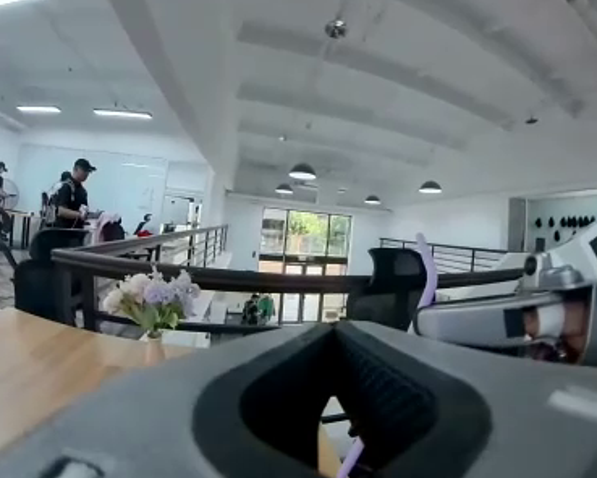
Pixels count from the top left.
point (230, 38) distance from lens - 2.77 metres
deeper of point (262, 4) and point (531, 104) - point (531, 104)
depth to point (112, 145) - 4.59 metres
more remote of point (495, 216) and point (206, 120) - point (495, 216)
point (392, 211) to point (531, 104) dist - 4.83 metres
